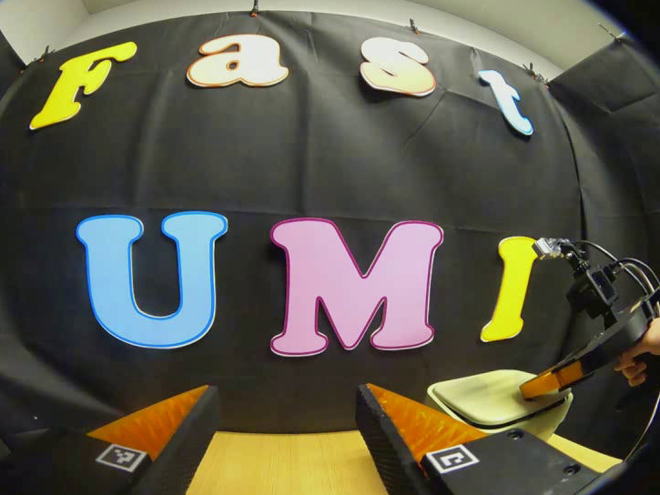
* **lens-to-point at (x=470, y=237) distance:** 61.3 cm
* **measured depth of the point at (x=339, y=60):** 55.5 cm
* **the point at (x=230, y=332) depth:** 51.8 cm
* **the point at (x=376, y=126) distance from viewpoint:** 57.2 cm
